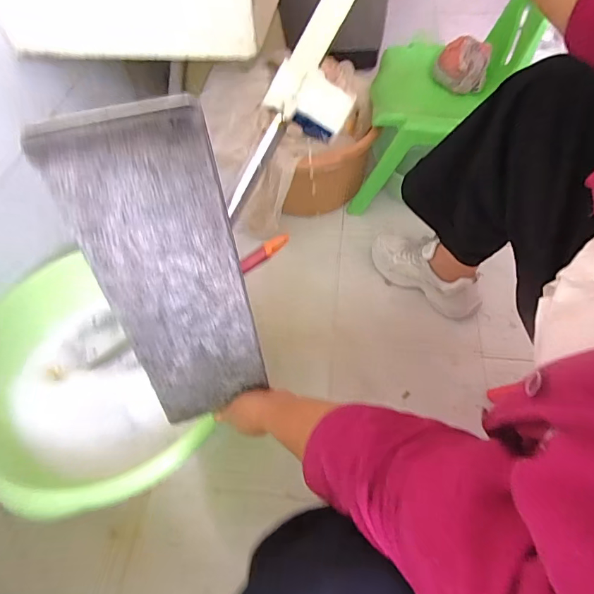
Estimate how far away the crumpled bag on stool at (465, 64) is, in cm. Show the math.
Edges: (433, 66), (488, 65)
True size parallel to the image plane: about 12.2 cm
Size in pixels = sqrt((488 - 433)^2 + (66 - 65)^2) = 55 px
Focal length: about 420 px
Distance = focal length * true size / size in pixels = 420 * 12.2 / 55 = 93.2 cm
